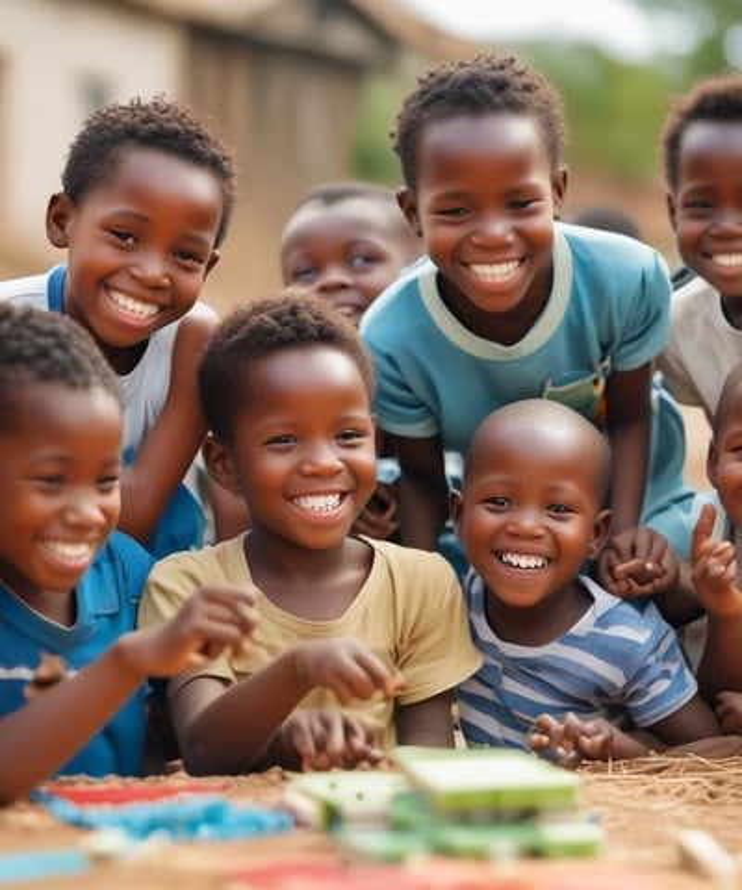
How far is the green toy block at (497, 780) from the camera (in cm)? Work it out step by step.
Edge pixels: (404, 777), (578, 781)
Actual size ≈ 29.0 cm
Apparent size = √((578 − 404)² + (781 − 777)²) = 174 px
Focal length ≈ 1640 px
Distance = focal length × actual size ÷ apparent size = 1640 × 29.0 ÷ 174 = 273.3 cm
